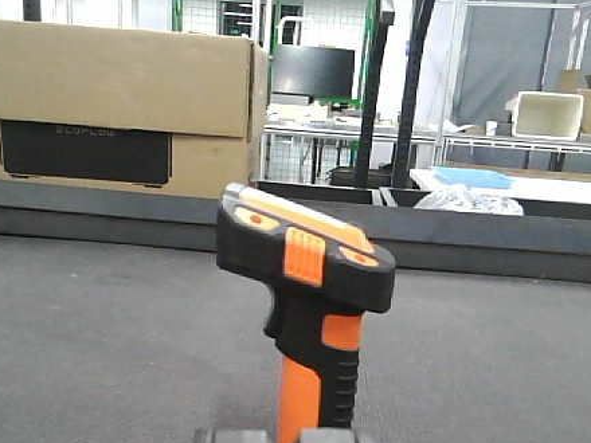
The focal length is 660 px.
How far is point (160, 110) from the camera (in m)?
0.927
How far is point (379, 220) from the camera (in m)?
0.919
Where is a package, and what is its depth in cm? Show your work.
Location: (42, 104)
Endpoints: (77, 184), (90, 27)
Size in pixels = √((90 − 77)² + (184 − 27)²) = 158 px
Actual size ≈ 21.5 cm
Distance from the camera = focal length × actual size / size in pixels = 660 × 21.5 / 158 = 89.8 cm
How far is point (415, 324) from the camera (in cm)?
70.7
